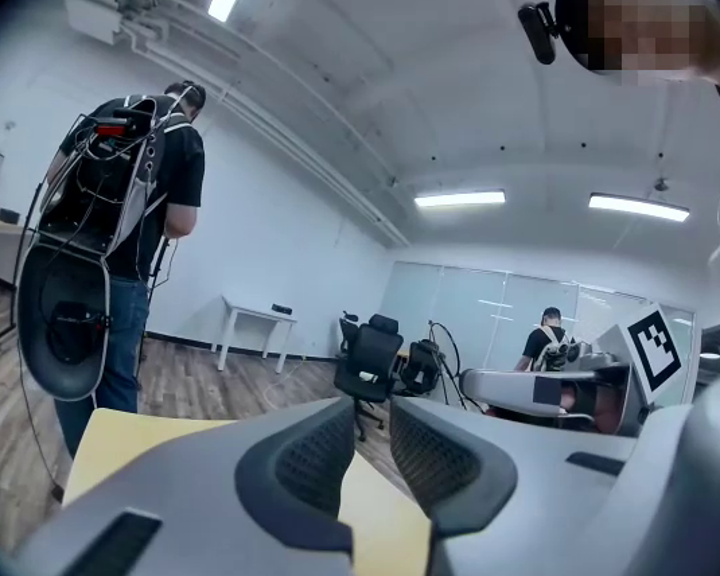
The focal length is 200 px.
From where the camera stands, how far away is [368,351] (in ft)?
7.54

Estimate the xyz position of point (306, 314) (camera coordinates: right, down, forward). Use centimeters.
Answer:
(-91.5, 44.1, 339.8)

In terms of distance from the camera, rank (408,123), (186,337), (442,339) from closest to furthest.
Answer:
(186,337) < (408,123) < (442,339)

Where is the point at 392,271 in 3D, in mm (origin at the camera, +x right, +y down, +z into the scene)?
(721, -382, 4524)

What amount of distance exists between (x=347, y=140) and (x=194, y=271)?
9.366ft

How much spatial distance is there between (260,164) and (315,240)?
1.43 meters

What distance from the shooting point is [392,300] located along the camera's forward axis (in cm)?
426.0

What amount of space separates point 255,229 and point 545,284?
174.73 inches

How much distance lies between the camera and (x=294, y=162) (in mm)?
2888

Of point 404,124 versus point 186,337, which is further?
point 404,124

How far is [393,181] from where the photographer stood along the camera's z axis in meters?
2.89

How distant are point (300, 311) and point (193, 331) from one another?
1626mm

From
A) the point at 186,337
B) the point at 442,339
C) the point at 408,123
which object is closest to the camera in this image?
the point at 186,337

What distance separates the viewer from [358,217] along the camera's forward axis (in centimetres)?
398.6

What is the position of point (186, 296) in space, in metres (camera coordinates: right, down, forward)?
(-2.145, 0.086, 2.117)

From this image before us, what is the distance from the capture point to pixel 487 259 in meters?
3.26

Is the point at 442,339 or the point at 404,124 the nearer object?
the point at 404,124

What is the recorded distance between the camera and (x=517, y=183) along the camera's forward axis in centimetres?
260.1

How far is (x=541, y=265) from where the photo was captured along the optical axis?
263.5cm

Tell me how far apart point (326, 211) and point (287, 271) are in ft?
4.09

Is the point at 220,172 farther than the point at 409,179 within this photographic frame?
No

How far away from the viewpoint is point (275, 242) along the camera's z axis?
2894mm

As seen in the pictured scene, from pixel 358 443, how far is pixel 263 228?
9.489 feet
